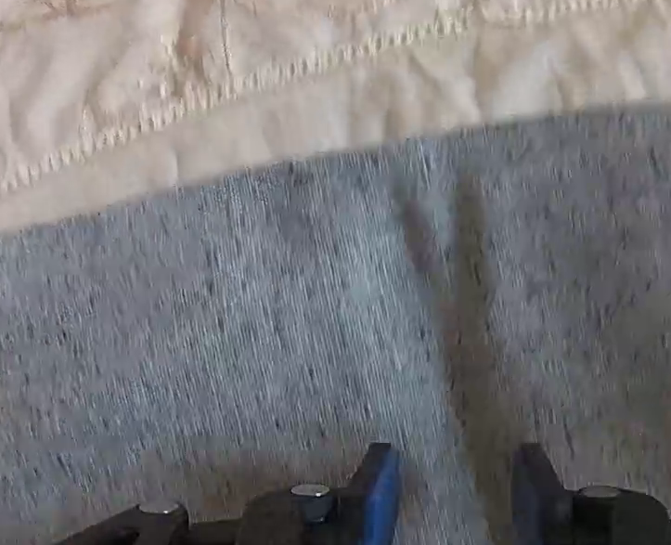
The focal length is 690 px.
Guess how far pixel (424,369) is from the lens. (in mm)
187 millimetres.
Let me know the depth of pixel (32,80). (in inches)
10 inches.
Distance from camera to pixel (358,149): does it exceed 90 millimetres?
Yep.
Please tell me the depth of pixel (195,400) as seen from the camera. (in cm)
19 centimetres.
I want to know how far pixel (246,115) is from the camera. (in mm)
227 millimetres.
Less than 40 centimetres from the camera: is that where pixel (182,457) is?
Yep.
